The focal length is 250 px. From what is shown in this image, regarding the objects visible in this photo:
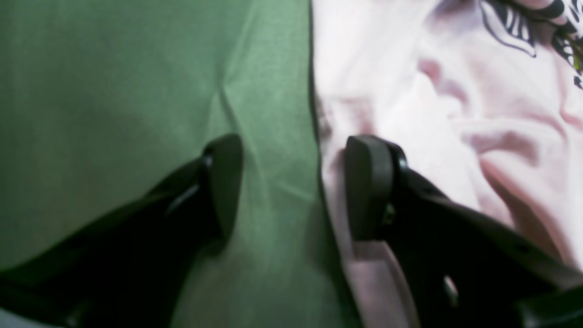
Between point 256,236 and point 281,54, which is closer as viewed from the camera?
point 256,236

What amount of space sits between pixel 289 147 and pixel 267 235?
1.60 inches

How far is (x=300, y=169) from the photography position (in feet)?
0.374

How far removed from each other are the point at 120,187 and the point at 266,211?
59mm

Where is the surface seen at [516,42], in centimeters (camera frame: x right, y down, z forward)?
(13.9, -7.8, 15.3)

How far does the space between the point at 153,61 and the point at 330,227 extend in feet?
0.361

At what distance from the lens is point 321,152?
117 millimetres

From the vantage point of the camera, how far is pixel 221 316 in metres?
0.096

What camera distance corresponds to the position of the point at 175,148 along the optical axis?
4.18 inches

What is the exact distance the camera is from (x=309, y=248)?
107 mm

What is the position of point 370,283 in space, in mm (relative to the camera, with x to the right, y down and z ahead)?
(30, 48, 101)

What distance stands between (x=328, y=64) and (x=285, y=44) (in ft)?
0.081

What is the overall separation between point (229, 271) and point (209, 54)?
0.099 metres

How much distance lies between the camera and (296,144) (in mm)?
117

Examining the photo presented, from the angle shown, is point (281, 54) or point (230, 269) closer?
point (230, 269)

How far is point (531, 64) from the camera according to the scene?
15.2 cm

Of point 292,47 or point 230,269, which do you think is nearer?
point 230,269

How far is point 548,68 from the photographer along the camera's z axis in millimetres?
154

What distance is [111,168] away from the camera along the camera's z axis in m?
0.100

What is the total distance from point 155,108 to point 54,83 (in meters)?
0.042

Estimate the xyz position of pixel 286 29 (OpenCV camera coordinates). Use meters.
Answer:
(-0.005, -0.072, 0.130)
